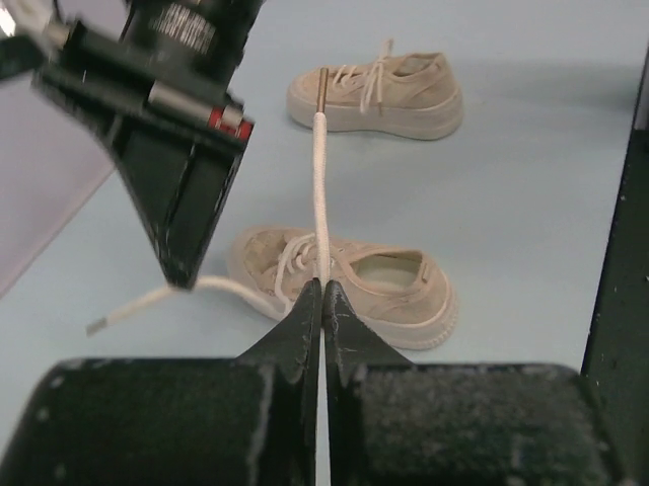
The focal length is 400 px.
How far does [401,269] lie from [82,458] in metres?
0.342

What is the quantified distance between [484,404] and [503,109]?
54.0 cm

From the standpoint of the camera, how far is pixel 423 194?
458 millimetres

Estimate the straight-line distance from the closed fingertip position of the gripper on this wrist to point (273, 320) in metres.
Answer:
0.285

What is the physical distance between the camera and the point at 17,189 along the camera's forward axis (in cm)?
56.4

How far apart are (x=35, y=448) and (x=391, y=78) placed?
503 mm

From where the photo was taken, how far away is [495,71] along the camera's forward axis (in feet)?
1.763

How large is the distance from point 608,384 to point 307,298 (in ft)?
1.006

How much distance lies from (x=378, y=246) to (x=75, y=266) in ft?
1.458

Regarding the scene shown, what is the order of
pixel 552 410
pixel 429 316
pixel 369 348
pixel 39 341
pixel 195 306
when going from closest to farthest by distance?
pixel 552 410
pixel 369 348
pixel 429 316
pixel 195 306
pixel 39 341

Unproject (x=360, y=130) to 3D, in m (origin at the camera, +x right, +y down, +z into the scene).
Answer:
(0.044, -0.158, 0.540)

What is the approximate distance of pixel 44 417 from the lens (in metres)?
0.032

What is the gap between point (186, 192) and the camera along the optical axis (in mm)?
206

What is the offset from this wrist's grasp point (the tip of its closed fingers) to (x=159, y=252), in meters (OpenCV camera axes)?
(-0.086, -0.014, 0.057)

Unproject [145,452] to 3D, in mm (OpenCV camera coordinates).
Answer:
(-14, 16, 30)

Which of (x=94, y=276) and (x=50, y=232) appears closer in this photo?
(x=94, y=276)

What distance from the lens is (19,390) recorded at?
1.509 ft

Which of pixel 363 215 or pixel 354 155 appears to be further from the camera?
pixel 354 155

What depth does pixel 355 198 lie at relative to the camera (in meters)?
0.480

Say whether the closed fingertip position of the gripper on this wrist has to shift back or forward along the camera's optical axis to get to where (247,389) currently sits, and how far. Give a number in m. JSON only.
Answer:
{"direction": "back", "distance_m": 0.116}

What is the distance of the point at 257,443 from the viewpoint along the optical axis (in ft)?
0.114

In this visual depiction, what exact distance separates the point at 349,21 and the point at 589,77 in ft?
1.341

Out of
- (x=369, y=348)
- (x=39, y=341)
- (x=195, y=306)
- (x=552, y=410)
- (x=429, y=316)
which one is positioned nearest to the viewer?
(x=552, y=410)

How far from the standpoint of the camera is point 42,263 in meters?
0.570

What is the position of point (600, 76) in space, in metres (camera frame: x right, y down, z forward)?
(0.336, -0.209, 0.483)

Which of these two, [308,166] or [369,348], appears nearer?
[369,348]

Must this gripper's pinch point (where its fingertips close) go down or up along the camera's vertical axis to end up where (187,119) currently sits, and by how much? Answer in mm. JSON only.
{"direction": "up", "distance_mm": 78}
